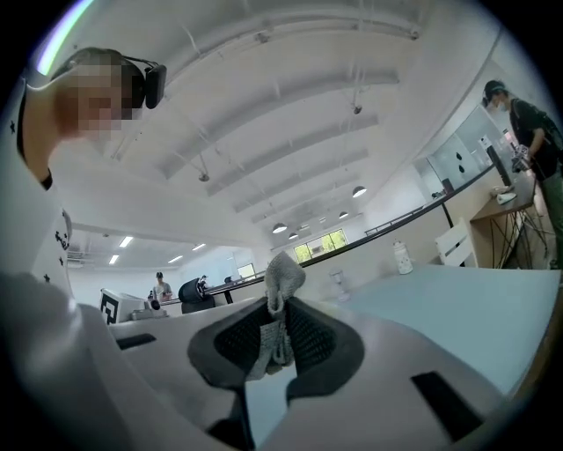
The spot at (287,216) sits four hundred eighty-seven centimetres from the camera.
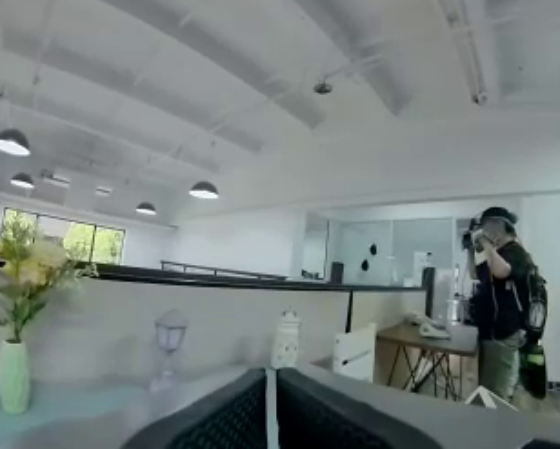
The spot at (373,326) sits one hundred eight centimetres from the camera.
